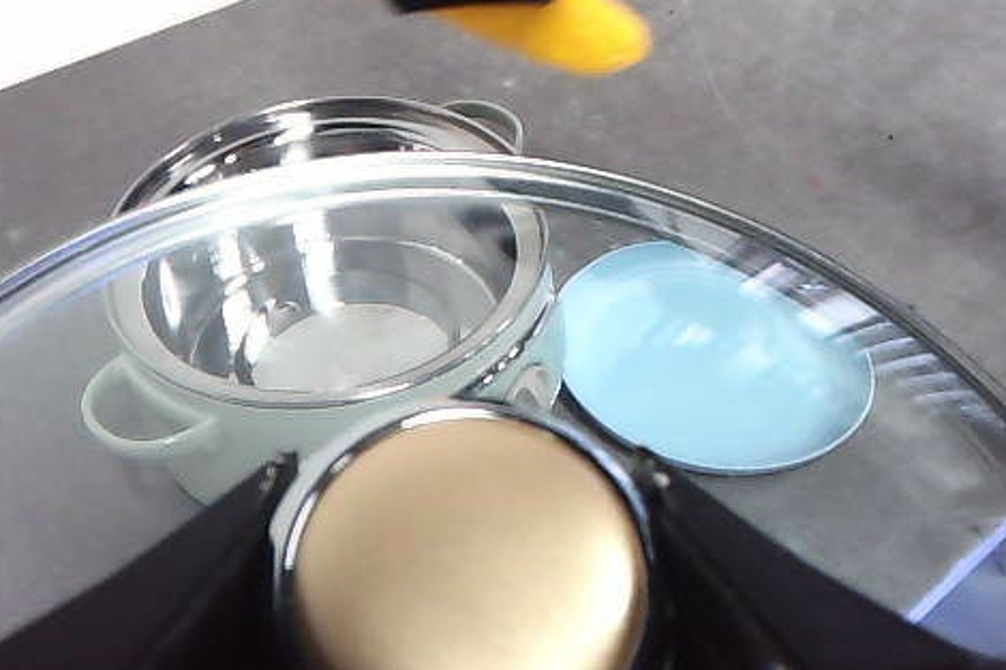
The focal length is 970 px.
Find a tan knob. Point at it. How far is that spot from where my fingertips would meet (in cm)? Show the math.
Where the fingertips would meet: at (462, 482), depth ≈ 13.3 cm
Tan knob: at (469, 606), depth ≈ 9.4 cm
Ahead = object depth − fingertip depth = 9.4 − 13.3 = -3.9 cm
Right of the fingertips ≈ 0.1 cm
Down from the fingertips ≈ 0.4 cm
Distance = √(ahead² + right² + down²) = √((-3.9)² + 0.1² + 0.4²) = 3.9 cm
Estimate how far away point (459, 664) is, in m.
0.091
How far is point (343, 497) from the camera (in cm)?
10.2
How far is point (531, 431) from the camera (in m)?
0.107
